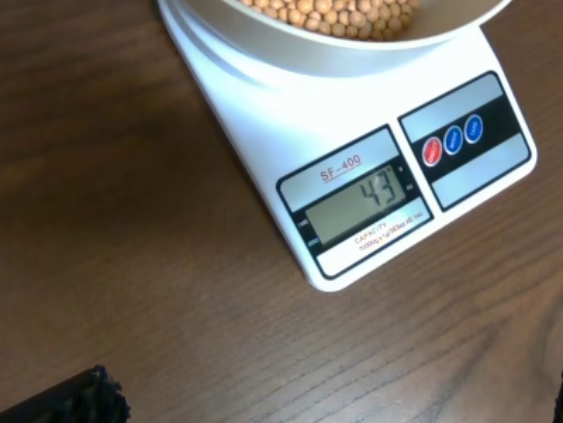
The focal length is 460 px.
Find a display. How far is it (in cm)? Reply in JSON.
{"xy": [375, 192], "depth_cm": 23.1}
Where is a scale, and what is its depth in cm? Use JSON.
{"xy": [377, 152], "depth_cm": 23.2}
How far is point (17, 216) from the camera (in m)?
0.21
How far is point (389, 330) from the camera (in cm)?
24.3
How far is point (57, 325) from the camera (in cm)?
20.5
